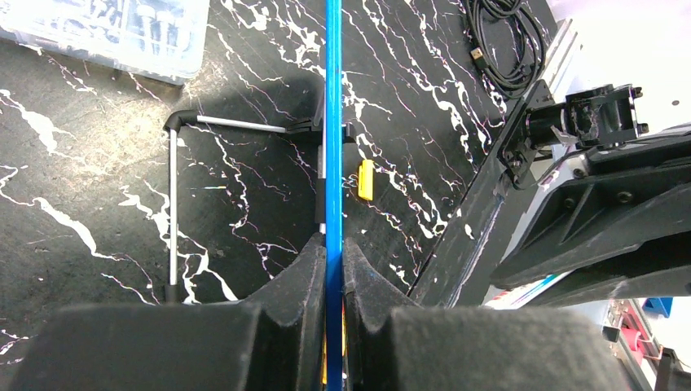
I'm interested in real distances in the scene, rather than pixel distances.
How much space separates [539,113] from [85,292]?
1.975 feet

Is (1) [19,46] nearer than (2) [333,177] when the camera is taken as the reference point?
No

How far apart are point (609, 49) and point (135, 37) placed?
829 mm

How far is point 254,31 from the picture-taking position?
0.316 meters

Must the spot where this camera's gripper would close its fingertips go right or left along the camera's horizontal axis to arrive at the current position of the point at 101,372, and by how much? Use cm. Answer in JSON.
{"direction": "left", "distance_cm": 1.8}

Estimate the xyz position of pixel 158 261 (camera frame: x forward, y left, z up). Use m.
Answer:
(0.264, 0.136, -0.047)

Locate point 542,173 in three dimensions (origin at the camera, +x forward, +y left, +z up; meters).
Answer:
(0.597, -0.347, 0.044)

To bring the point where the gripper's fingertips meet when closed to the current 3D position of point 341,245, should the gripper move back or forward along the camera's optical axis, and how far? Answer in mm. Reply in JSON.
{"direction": "back", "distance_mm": 27}

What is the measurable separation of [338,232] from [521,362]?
0.310 feet

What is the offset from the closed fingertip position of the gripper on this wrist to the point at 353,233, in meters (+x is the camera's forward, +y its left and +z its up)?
(0.218, -0.017, -0.018)

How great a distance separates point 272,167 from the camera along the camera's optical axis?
12.59 inches

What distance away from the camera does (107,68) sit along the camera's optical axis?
251mm

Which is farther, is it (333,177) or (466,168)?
(466,168)

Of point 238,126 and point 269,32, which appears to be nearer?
point 238,126

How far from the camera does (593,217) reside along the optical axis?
186 mm

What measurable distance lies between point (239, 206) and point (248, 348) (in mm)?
280

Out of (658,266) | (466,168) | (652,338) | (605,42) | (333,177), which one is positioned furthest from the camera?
(652,338)

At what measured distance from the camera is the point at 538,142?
21.85 inches

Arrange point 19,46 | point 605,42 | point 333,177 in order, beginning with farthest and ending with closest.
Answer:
1. point 605,42
2. point 19,46
3. point 333,177

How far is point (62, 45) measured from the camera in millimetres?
229

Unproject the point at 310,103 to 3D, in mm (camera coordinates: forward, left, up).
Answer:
(344, 28, 94)

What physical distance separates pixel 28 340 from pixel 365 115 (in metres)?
0.332

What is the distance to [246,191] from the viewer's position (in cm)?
30.5

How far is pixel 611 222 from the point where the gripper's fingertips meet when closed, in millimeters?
129

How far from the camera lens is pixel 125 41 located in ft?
0.780

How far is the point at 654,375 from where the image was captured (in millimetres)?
853

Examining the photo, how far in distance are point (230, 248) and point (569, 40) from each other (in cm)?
76.1
